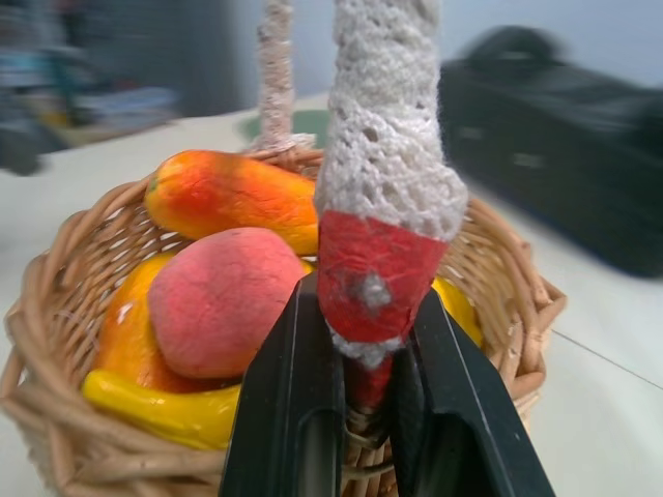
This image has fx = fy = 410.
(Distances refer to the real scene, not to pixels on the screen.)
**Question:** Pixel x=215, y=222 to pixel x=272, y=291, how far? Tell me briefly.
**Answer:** About 74 millimetres.

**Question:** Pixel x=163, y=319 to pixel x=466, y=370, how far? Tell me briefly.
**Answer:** About 126 millimetres.

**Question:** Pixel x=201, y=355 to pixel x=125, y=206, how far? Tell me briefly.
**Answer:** About 109 millimetres.

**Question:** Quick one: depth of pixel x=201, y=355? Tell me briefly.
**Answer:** Depth: 152 millimetres.

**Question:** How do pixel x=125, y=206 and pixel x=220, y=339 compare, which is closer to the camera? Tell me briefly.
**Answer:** The closer one is pixel x=220, y=339.

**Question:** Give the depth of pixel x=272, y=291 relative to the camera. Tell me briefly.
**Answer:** Pixel x=272, y=291 sits about 155 millimetres away.

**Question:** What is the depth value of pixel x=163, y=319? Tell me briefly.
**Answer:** Depth: 155 millimetres.

